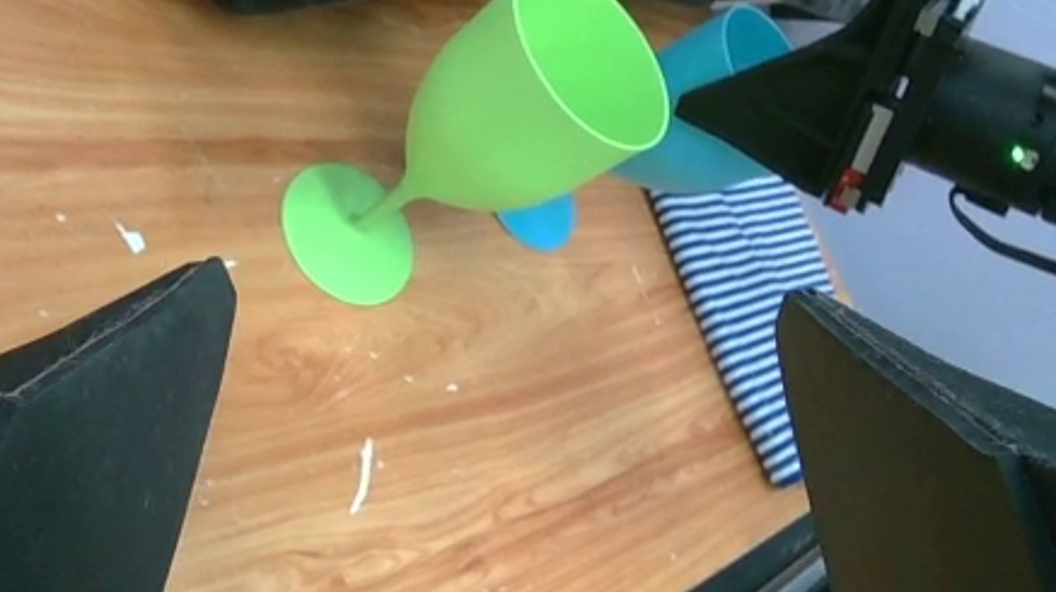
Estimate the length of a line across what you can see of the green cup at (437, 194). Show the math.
Actual span ≈ 18.3 cm
Edges: (330, 293), (629, 20)
Apparent span = √((629 - 330)² + (293 - 20)²) = 405 px
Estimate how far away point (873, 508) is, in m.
0.11
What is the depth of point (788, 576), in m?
0.58
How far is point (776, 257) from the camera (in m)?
0.73
